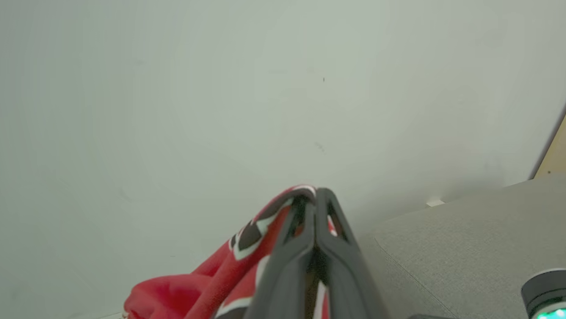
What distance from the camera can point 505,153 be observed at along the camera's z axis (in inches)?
47.79

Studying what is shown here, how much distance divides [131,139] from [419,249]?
22.44 inches

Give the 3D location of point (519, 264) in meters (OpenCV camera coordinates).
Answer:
(0.435, 0.193, 0.494)

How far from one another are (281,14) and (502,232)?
2.083 feet

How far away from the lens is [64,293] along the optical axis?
23.44 inches

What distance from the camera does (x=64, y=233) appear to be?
1.814 feet

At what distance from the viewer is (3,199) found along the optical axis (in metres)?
0.490

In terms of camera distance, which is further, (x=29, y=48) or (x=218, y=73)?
(x=218, y=73)

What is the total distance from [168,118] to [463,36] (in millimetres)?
786

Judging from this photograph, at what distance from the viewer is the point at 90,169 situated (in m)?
0.533

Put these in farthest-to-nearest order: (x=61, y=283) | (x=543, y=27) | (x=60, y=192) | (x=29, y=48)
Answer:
(x=543, y=27)
(x=61, y=283)
(x=60, y=192)
(x=29, y=48)

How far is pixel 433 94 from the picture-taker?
0.839m

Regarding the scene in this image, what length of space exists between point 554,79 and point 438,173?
692 millimetres

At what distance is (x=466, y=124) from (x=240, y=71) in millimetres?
819

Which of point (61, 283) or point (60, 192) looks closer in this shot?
point (60, 192)

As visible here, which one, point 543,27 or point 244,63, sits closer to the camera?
point 244,63

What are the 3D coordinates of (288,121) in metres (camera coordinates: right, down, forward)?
(0.013, -0.083, 0.670)

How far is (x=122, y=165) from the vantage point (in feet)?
1.814

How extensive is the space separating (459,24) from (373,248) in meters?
0.640

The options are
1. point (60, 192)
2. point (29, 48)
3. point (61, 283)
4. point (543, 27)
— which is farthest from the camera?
point (543, 27)

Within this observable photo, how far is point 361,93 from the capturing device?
72.7 centimetres

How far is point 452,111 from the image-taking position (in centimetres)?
91.2

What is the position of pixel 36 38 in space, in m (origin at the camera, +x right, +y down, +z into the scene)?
(-0.346, -0.169, 0.436)
